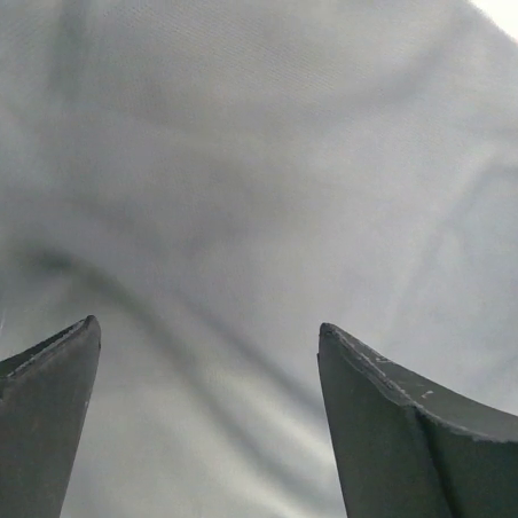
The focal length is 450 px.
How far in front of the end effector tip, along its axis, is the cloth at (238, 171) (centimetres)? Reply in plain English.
About 6.9 cm.
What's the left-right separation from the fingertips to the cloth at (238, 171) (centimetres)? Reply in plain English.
1.1 cm to the right, roughly.
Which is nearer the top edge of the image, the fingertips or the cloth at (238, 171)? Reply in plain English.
The cloth at (238, 171) is closer to the top edge than the fingertips.
